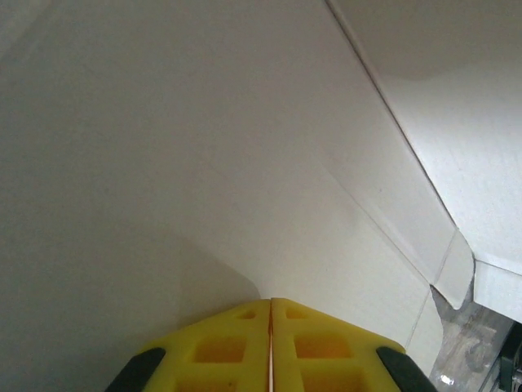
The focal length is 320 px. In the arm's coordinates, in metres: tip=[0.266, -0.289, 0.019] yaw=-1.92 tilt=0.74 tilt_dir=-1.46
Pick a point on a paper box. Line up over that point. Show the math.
Paper box: at (203, 148)
Where the gripper would land: (259, 310)
Error right in the picture ≈ -0.018 m
Error up in the picture ≈ 0.048 m
Picture right, in the arm's axes = (cos(yaw), sin(yaw)) = (cos(-1.92), sin(-1.92)) = (-0.342, -0.940)
Picture up, in the arm's axes = (-sin(yaw), cos(yaw)) = (0.940, -0.342)
Move = error right · picture right + error up · picture up = -0.018 · (-0.342, -0.940) + 0.048 · (0.940, -0.342) = (0.051, 0.001) m
Goal = tip + move = (0.266, -0.289) + (0.051, 0.001) = (0.317, -0.288) m
Length of the move = √(0.051² + 0.001²) = 0.051 m
Lined up before the move (within 0.02 m)? 0.051 ≥ 0.02, so no
